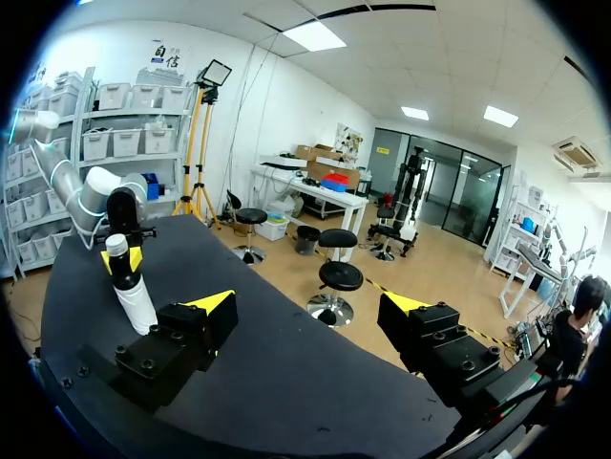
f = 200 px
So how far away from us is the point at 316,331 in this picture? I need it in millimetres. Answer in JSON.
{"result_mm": 395}
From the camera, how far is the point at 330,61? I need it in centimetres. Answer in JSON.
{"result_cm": 223}
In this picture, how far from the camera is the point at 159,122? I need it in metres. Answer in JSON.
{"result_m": 1.15}
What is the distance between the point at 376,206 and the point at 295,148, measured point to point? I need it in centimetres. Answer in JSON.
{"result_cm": 281}
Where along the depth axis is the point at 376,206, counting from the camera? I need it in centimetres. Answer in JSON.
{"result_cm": 509}
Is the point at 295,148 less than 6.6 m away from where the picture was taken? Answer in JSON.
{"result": true}
